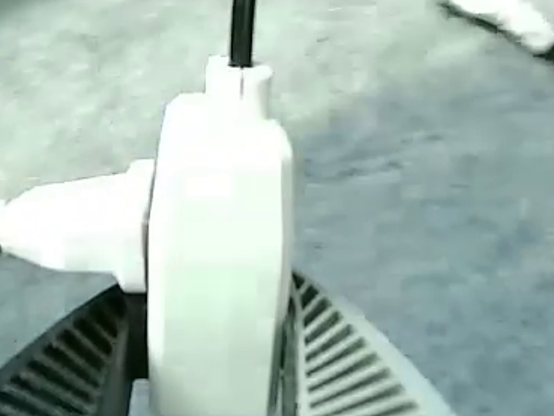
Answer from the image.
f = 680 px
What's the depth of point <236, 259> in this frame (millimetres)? 110 millimetres
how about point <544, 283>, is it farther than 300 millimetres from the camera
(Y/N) N
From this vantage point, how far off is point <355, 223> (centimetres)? 25.2 centimetres
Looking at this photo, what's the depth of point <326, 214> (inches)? 10.0 inches
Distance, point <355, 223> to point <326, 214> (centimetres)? 1.1 centimetres
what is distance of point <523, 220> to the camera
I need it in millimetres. 241 millimetres
